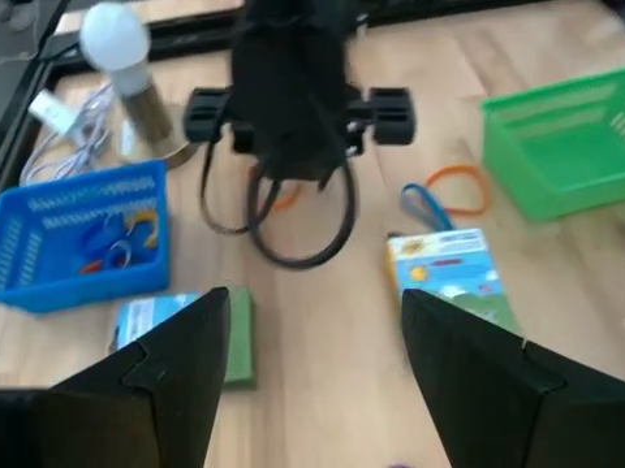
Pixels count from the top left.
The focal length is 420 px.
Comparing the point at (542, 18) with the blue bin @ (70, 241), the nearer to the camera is the blue bin @ (70, 241).
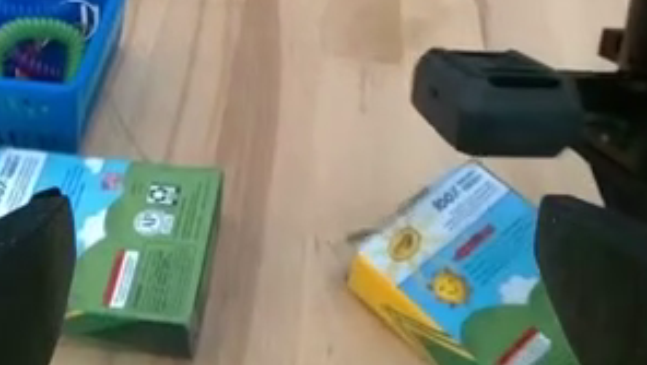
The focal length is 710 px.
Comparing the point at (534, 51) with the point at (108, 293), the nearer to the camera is the point at (108, 293).
